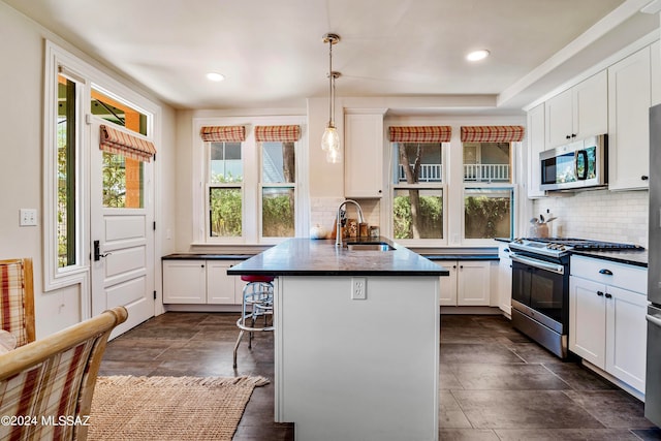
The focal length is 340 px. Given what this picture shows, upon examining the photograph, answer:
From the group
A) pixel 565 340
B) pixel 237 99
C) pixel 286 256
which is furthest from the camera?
pixel 237 99

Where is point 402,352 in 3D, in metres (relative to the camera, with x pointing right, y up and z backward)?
(0.36, -0.67, -1.73)

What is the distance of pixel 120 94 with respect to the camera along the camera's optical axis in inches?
134

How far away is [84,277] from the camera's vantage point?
116 inches

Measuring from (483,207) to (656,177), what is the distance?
2.64m

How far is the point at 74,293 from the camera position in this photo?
2.87m

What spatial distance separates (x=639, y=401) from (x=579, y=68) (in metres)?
2.61

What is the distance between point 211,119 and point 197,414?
11.7 ft

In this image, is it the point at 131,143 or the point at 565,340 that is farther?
the point at 131,143

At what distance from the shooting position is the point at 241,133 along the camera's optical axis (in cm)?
443

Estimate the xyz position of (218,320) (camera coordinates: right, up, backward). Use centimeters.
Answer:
(-128, -115, -392)

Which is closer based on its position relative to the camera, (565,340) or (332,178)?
(565,340)

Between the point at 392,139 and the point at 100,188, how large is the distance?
3.23 m

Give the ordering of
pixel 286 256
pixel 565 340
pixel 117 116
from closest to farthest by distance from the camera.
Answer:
1. pixel 286 256
2. pixel 565 340
3. pixel 117 116

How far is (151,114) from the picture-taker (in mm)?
3955

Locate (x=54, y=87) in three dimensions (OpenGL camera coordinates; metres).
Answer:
(-2.10, 1.01, -2.60)

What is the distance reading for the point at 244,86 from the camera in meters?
3.67

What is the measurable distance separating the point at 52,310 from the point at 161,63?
2245 mm

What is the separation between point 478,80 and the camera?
11.6ft

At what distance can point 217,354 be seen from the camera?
115 inches

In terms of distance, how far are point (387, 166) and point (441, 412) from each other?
3001 millimetres

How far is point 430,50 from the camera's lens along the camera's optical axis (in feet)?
9.40

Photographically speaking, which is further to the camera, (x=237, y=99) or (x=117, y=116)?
(x=237, y=99)
